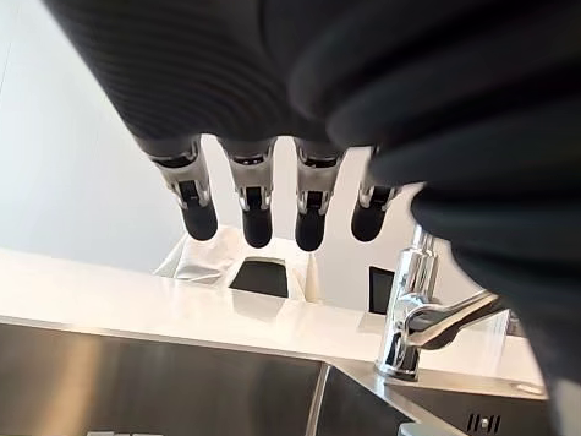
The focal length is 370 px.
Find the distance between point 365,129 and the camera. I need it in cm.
The depth is 6.8 centimetres.

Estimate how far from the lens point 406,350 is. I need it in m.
Approximately 0.396 metres.

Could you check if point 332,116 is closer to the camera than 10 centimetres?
yep

